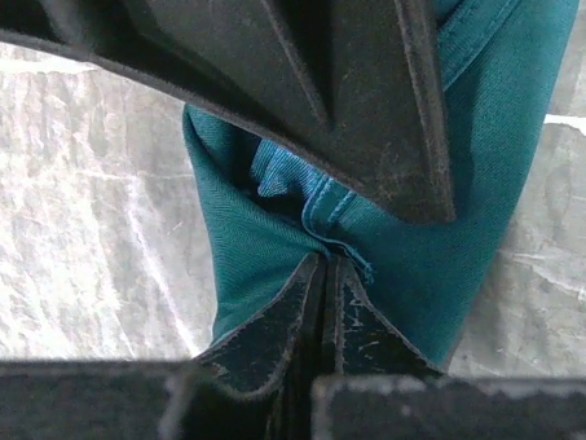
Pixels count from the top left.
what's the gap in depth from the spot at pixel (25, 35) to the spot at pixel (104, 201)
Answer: 0.104 m.
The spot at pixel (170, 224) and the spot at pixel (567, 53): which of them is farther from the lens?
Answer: The spot at pixel (170, 224).
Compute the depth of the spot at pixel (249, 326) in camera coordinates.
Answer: 0.097 m.
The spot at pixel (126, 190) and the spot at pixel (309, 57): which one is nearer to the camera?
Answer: The spot at pixel (309, 57).
